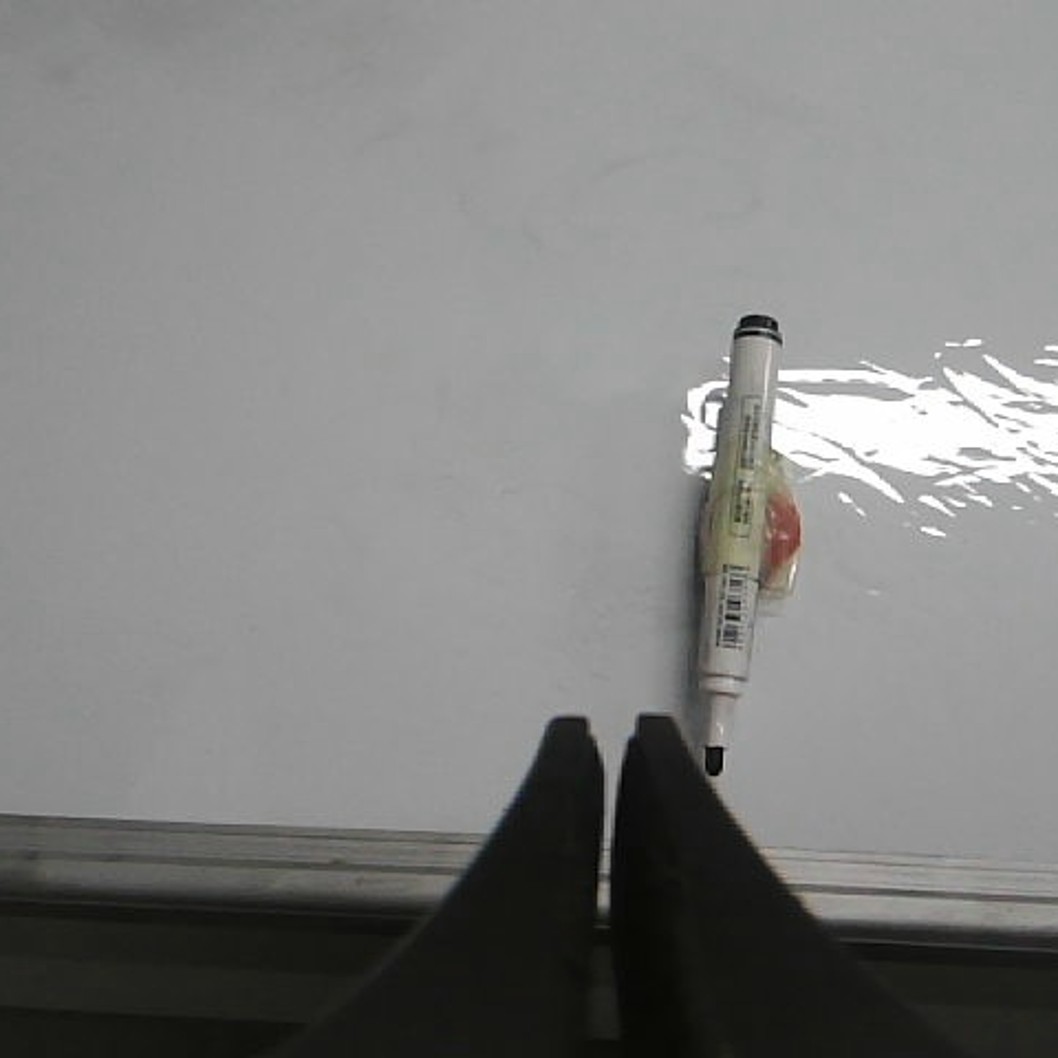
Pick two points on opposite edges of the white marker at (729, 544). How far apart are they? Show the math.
Physical size ≈ 1.9 cm
Edges: (701, 542), (764, 547)
Size in pixels = sqrt((764 - 701)^2 + (547 - 542)^2) = 63 px
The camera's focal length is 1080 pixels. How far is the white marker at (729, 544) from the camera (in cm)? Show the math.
Distance = focal length * physical size / size in pixels = 1080 * 1.9 / 63 = 32.6 cm
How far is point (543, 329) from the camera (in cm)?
37.1
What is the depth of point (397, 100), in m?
0.41
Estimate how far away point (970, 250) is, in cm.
38.9
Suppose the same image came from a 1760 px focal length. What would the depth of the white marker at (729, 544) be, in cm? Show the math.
Distance = focal length * physical size / size in pixels = 1760 * 1.9 / 63 = 53.1 cm
